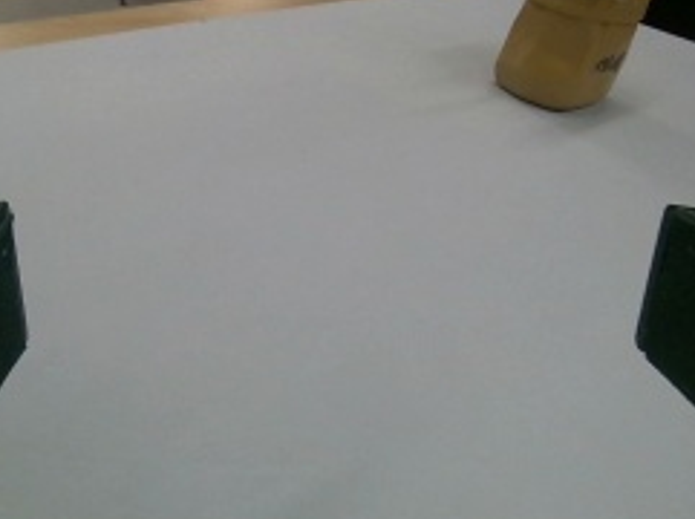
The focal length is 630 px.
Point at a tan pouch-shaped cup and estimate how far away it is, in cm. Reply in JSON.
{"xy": [572, 30], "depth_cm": 38.0}
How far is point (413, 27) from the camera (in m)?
0.51
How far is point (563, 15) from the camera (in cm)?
38.0
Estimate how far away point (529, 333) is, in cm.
23.5
